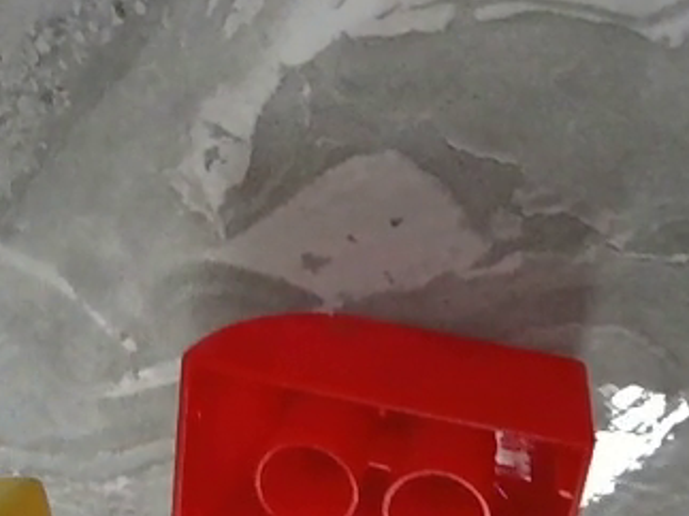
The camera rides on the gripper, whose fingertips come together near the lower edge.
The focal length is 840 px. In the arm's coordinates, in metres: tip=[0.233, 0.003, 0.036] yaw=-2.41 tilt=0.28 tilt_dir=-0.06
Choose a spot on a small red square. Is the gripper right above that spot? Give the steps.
Small red square: at (338, 500)
Where the gripper would land: (408, 482)
Gap right in the image ≈ -0.008 m
Gap up in the image ≈ -0.003 m
Image right, in the arm's axes = (cos(yaw), sin(yaw)) = (cos(-2.41), sin(-2.41)) = (-0.744, -0.668)
Image up, in the arm's axes = (-sin(yaw), cos(yaw)) = (0.668, -0.744)
Move = gap right × image right + gap up × image up = -0.008 × (-0.744, -0.668) + (-0.003) × (0.668, -0.744) = (0.004, 0.008) m
Target = tip + move = (0.233, 0.003) + (0.004, 0.008) = (0.237, 0.011) m
Distance to move = √(0.004² + 0.008²) = 0.009 m
Lined up (within 0.02 m)? 0.009 < 0.02, so yes
